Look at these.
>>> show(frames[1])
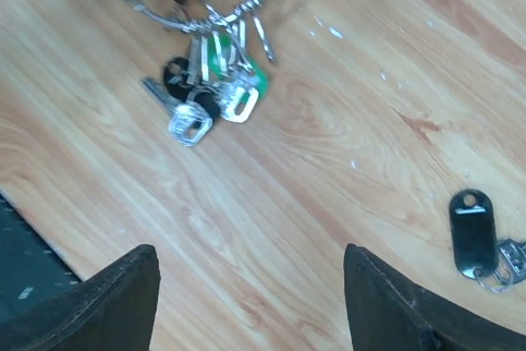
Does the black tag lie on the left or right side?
Right
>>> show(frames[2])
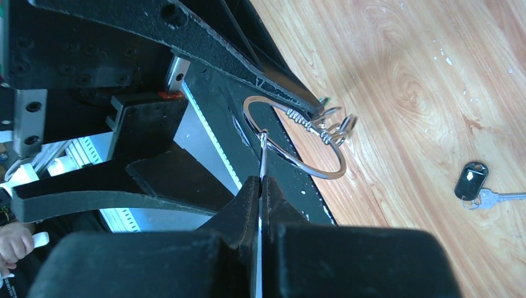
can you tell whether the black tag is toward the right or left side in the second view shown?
Right
